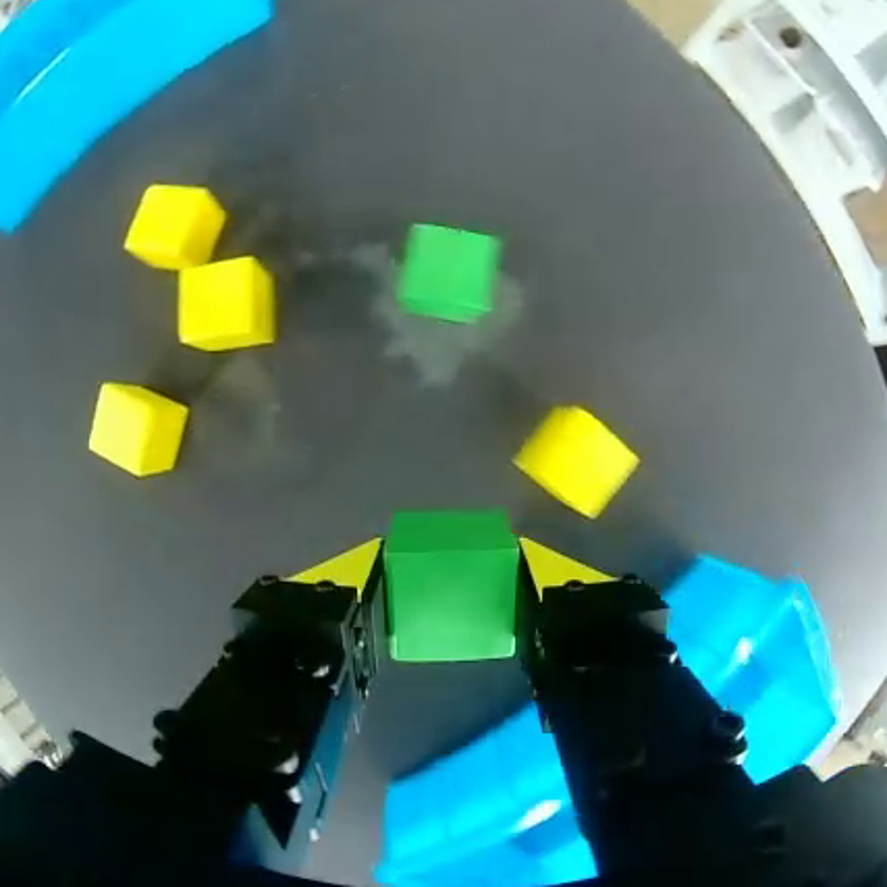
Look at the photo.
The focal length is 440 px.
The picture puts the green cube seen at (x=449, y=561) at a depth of 3.5 inches.
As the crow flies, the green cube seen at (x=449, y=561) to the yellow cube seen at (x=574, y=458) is 3.0 inches.
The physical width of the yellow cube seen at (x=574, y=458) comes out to 1.5 inches.
